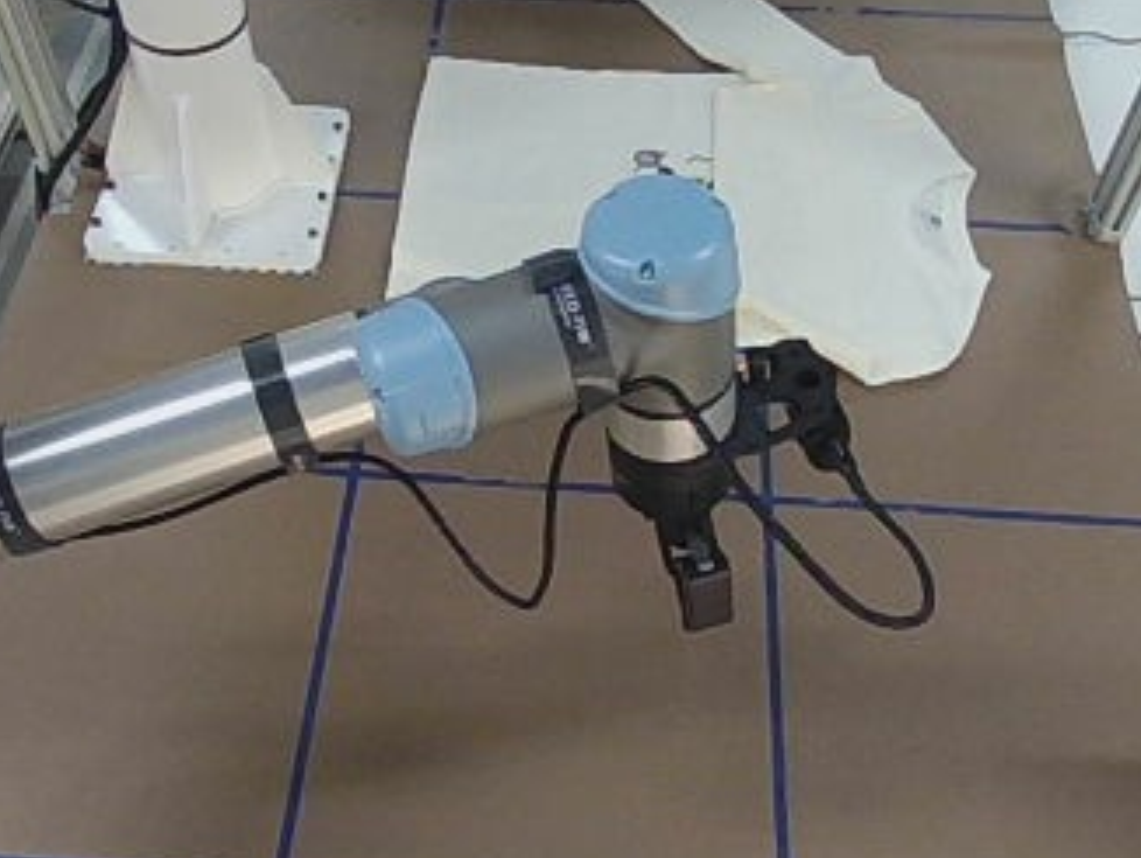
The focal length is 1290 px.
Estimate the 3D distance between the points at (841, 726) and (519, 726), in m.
0.273
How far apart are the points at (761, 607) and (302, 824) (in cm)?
44.5
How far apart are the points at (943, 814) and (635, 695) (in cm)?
26.9
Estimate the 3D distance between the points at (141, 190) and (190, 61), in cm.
21.6
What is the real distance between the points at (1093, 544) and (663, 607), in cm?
41.1
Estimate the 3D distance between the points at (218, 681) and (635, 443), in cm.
55.7
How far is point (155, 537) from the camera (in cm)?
121.4
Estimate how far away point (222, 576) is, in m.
1.182
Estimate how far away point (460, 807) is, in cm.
105.9
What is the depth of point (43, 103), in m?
1.375
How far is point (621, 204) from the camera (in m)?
0.620
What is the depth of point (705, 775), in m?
1.073
